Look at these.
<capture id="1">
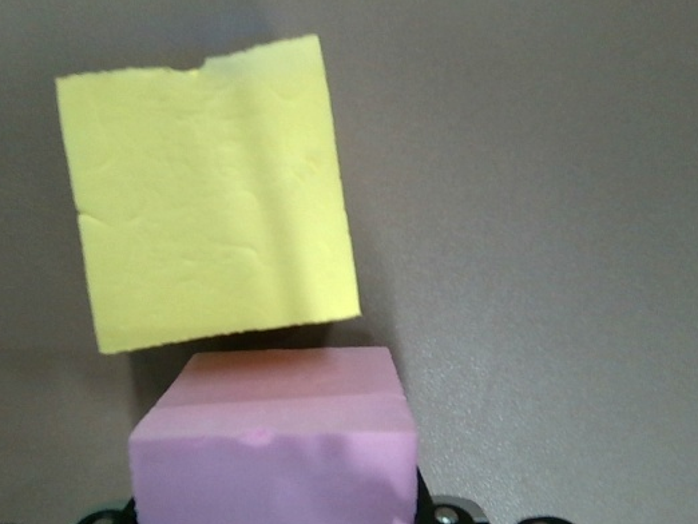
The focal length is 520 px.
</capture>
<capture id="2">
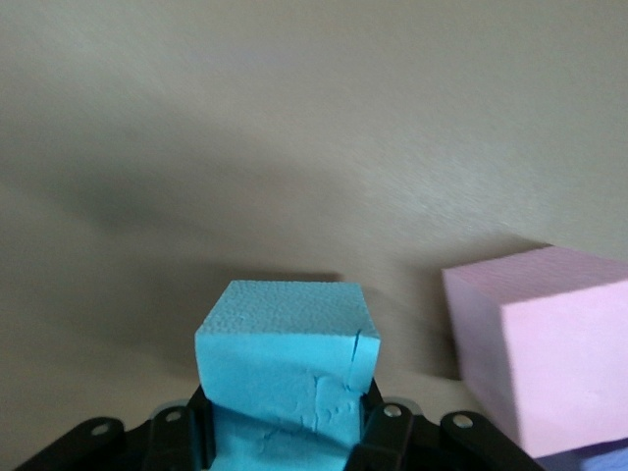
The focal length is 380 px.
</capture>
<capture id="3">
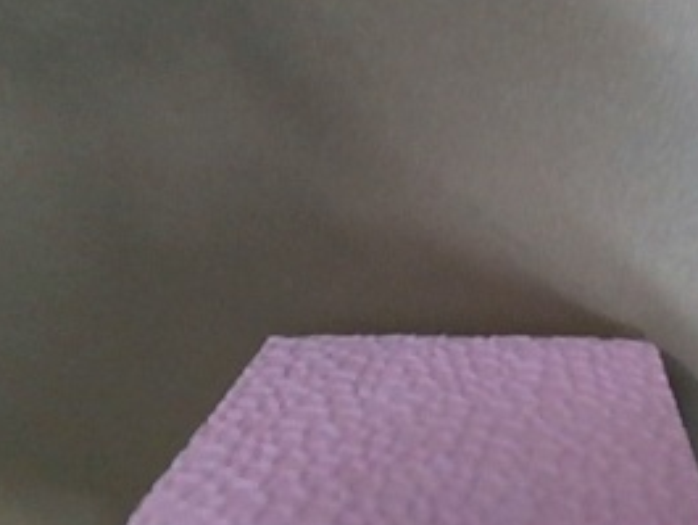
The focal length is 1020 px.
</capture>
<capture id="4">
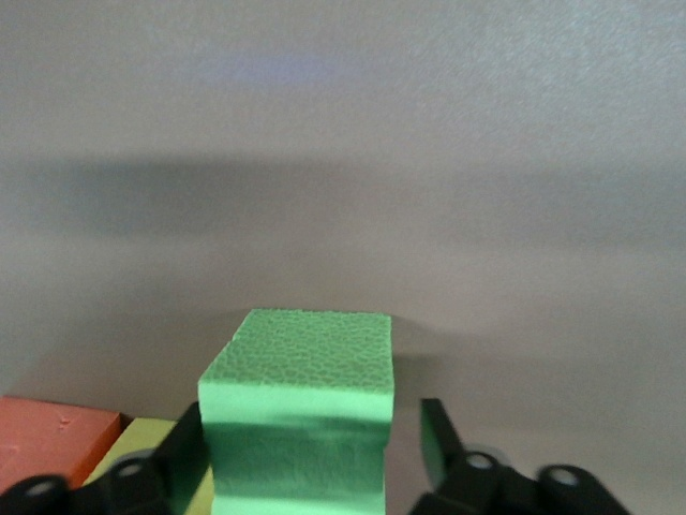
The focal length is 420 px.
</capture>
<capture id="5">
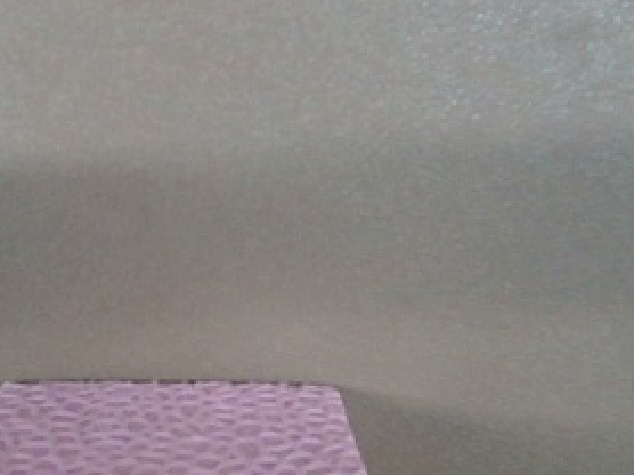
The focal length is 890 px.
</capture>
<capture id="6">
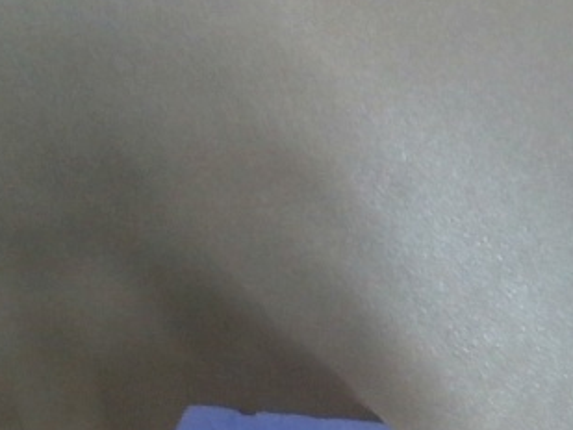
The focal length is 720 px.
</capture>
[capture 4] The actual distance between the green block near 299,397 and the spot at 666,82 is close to 16.2 centimeters.
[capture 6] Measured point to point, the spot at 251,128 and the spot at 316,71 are 2.3 centimeters apart.
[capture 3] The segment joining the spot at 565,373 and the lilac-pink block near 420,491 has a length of 4.1 centimeters.
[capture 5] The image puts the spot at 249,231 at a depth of 15.5 centimeters.
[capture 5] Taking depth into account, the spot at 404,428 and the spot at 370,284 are 2.7 centimeters apart.
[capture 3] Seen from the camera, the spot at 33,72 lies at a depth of 16.4 centimeters.
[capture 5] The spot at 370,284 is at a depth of 15.9 centimeters.
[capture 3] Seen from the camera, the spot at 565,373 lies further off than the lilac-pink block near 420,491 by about 3.3 centimeters.
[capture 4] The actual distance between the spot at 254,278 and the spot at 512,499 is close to 12.2 centimeters.
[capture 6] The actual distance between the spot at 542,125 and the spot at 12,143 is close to 14.4 centimeters.
